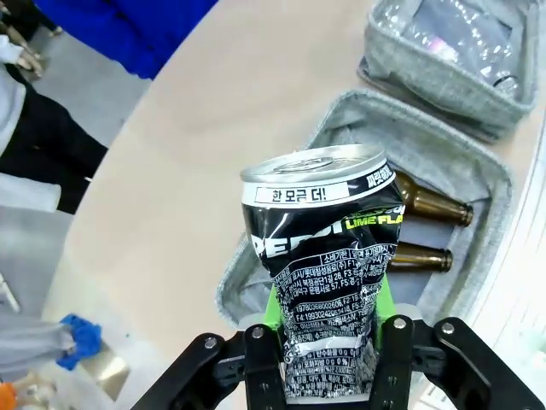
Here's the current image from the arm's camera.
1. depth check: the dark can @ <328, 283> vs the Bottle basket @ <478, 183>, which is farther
the Bottle basket
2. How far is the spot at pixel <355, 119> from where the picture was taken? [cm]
35.3 cm
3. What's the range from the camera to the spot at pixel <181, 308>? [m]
0.393 m
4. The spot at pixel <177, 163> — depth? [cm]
44.2 cm
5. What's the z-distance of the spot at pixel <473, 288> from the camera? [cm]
24.8 cm
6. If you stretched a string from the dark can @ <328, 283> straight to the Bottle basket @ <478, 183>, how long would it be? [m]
0.311 m
